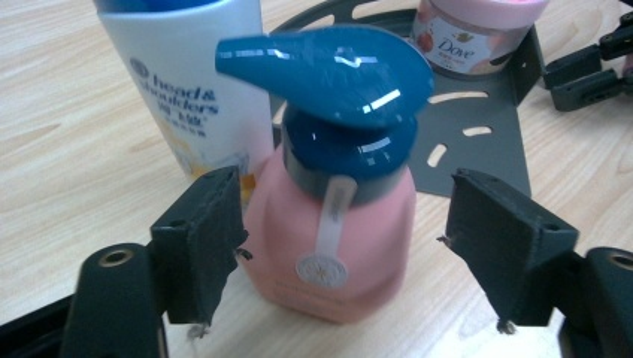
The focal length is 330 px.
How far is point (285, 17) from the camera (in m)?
0.33
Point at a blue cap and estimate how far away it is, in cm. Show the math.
Location: (350, 75)
Opposite edges: (319, 29), (337, 173)
Size in the image = √((337 - 319)² + (173 - 29)²) = 145 px
Actual size ≈ 3.5 cm
Distance = focal length × actual size / size in the image = 330 × 3.5 / 145 = 8.0 cm
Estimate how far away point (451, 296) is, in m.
0.19
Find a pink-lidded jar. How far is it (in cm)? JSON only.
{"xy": [469, 33], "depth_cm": 25.1}
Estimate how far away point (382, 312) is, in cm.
18.3
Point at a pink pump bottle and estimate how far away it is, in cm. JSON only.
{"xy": [329, 217], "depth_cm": 9.1}
